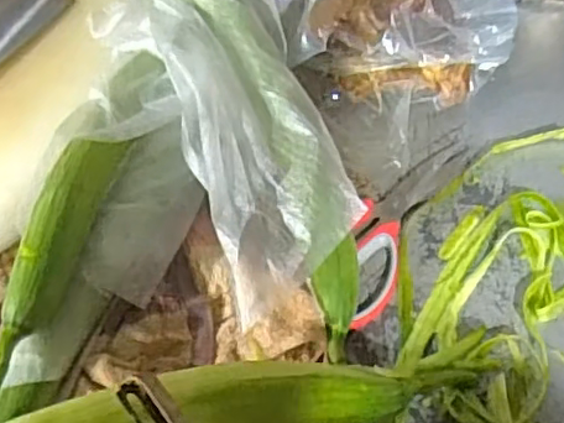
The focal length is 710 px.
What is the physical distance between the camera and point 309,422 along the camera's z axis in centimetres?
36.0

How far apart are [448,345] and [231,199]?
166 mm

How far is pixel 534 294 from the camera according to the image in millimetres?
467

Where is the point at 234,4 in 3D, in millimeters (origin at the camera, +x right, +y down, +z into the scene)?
(-36, -164, 554)

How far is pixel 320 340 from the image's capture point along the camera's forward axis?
45.3 cm

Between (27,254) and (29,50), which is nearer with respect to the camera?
(27,254)

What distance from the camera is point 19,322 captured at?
1.356 ft

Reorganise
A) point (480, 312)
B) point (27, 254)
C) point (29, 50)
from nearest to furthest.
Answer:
point (27, 254), point (480, 312), point (29, 50)

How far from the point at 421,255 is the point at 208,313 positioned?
0.152m

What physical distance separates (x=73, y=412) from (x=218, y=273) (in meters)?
0.173

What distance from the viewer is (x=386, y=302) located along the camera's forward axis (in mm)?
479

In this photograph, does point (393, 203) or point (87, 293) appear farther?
point (393, 203)

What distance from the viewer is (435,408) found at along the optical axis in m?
0.437

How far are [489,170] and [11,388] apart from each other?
352mm

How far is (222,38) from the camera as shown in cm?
54.2

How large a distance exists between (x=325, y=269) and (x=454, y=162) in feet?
0.502

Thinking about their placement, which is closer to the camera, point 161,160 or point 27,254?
point 27,254

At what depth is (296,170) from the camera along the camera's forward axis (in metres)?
0.470

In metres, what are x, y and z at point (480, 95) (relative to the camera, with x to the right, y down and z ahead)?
(0.167, -0.097, 0.572)

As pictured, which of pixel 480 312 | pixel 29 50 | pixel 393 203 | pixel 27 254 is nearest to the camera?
pixel 27 254

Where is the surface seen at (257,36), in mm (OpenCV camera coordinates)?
(-17, -134, 536)

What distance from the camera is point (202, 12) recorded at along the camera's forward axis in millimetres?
564

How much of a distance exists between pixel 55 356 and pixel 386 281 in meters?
0.212
